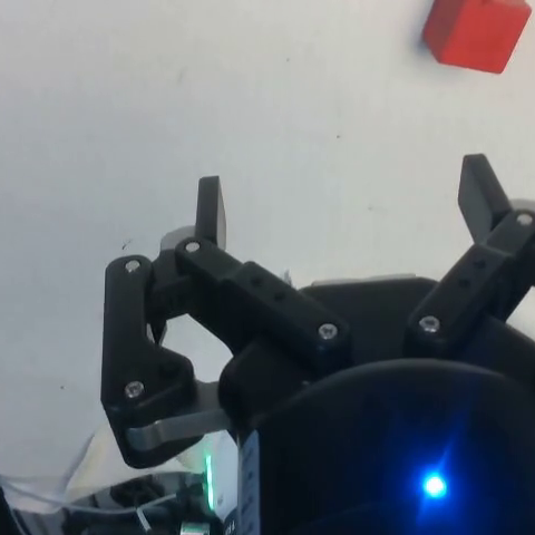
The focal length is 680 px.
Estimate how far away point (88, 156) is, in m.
0.565
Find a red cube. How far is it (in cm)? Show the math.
Location: (477, 32)
Opposite edges: (421, 36), (519, 36)
Span in the image = 519 - 421 = 98 px
Actual span ≈ 7.1 cm
Distance from the camera = focal length * actual span / span in the image = 680 * 7.1 / 98 = 49.3 cm
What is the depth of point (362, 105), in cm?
55.5
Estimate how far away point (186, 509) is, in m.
0.905
